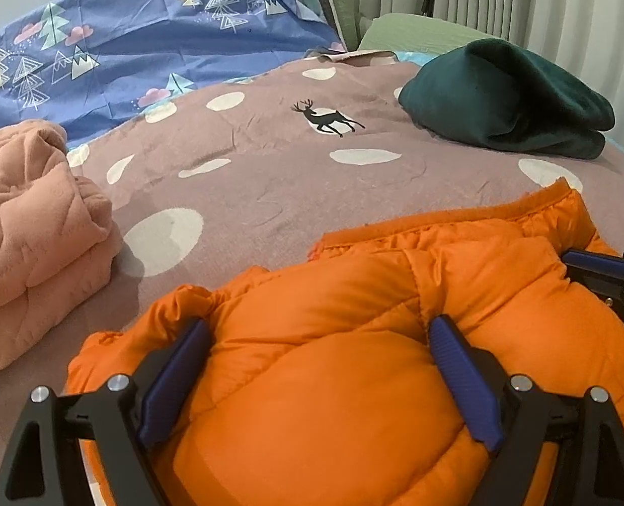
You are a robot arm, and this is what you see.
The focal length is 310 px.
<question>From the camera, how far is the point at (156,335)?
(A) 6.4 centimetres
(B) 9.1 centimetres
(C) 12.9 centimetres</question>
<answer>(B)</answer>
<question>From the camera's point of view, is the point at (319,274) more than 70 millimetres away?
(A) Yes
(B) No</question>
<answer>(A)</answer>
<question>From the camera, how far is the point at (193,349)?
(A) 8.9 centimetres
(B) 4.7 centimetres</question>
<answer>(A)</answer>
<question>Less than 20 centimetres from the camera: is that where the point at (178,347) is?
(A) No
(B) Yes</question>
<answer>(B)</answer>
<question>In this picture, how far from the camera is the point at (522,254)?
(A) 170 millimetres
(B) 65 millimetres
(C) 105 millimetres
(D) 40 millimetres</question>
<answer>(C)</answer>
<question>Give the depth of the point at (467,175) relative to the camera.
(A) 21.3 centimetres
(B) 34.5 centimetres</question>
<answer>(A)</answer>
